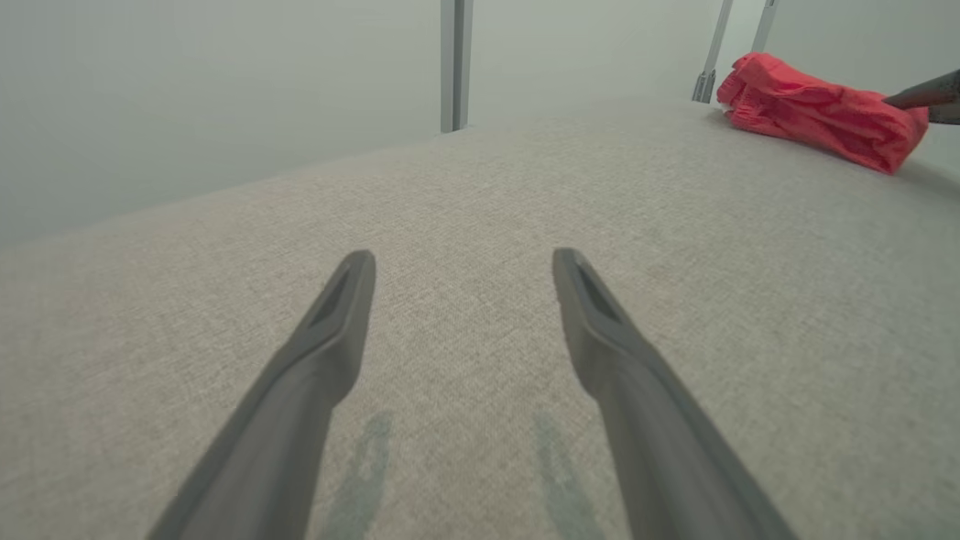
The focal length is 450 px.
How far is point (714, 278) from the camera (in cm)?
19.2
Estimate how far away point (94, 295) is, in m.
0.175
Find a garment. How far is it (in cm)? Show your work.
Pixel: (819, 110)
Endpoints: (724, 81), (915, 147)
Apparent size = √((915 − 724)² + (147 − 81)²) = 202 px
Real size ≈ 14.9 cm
Distance from the camera = focal length × real size ÷ apparent size = 450 × 14.9 ÷ 202 = 33.2 cm
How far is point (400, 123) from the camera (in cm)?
69.4
